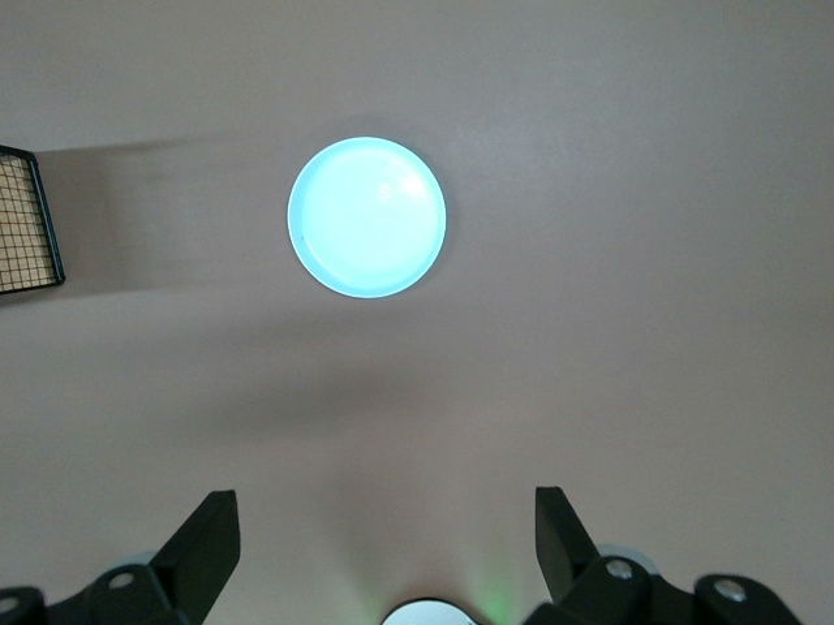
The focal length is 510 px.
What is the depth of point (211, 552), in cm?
13.1
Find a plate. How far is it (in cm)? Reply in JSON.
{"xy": [366, 211], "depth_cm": 60.1}
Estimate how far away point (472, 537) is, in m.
0.682
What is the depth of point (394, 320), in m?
0.628
